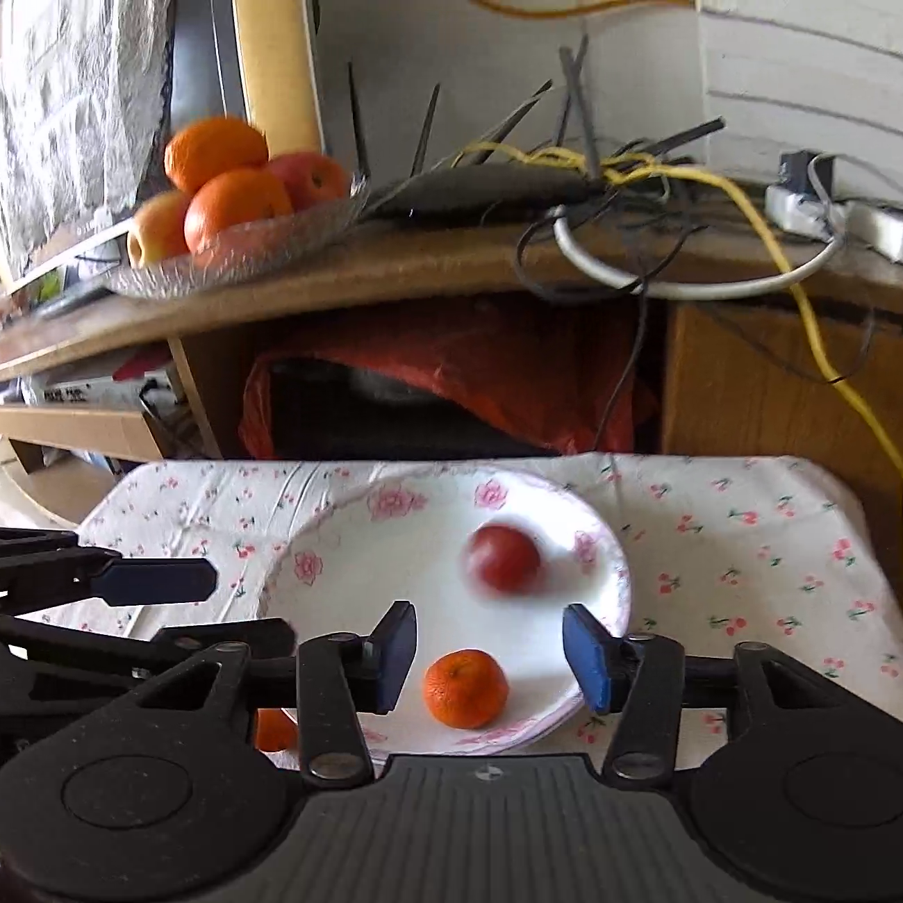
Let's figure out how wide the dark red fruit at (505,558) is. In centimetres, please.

3.8 centimetres

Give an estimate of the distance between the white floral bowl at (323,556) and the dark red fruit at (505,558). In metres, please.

0.103 metres

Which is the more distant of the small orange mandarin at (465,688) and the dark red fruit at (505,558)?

the dark red fruit

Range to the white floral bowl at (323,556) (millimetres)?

274 millimetres

